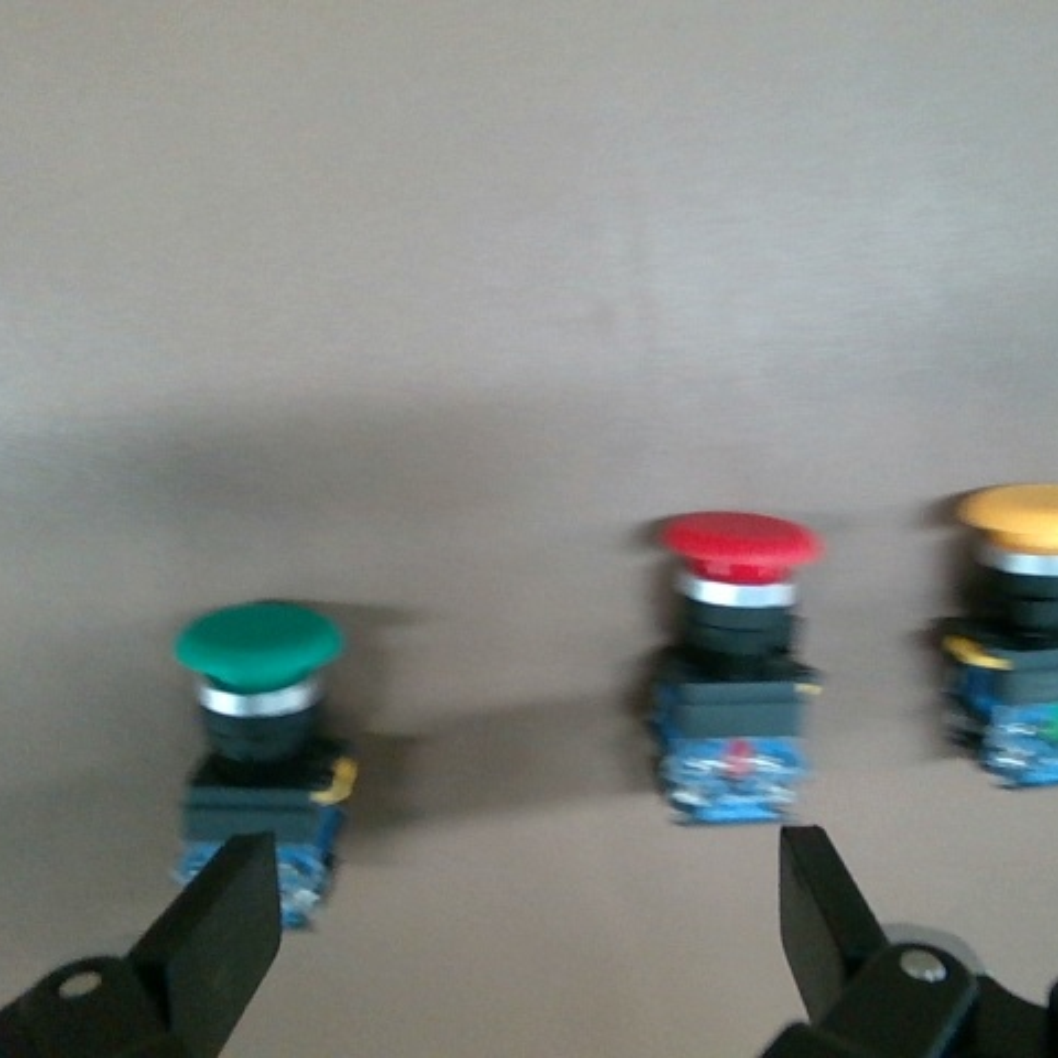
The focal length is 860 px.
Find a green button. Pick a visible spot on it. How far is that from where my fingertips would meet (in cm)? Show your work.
Where the fingertips would meet: pixel (528, 843), depth ≈ 16.4 cm
Green button: pixel (254, 649), depth ≈ 20.4 cm
Ahead = object depth − fingertip depth = 20.4 − 16.4 = 4.0 cm
Right of the fingertips ≈ -6.8 cm
Down from the fingertips ≈ -3.2 cm
Total distance = √(ahead² + right² + down²) = √(4.0² + (-6.8)² + (-3.2)²) = 8.5 cm
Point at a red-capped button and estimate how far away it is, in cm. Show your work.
Pixel: (724, 545)
Edge pixels: (668, 547), (823, 547)
Size in pixels = 823 − 668 = 155 px
Physical size ≈ 3.7 cm
Depth = focal length × physical size ÷ size in pixels = 860 × 3.7 ÷ 155 = 20.5 cm
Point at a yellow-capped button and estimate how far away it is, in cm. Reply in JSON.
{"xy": [1032, 519], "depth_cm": 21.4}
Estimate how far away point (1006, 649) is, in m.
0.223
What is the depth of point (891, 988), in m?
0.100
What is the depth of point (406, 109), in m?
0.207
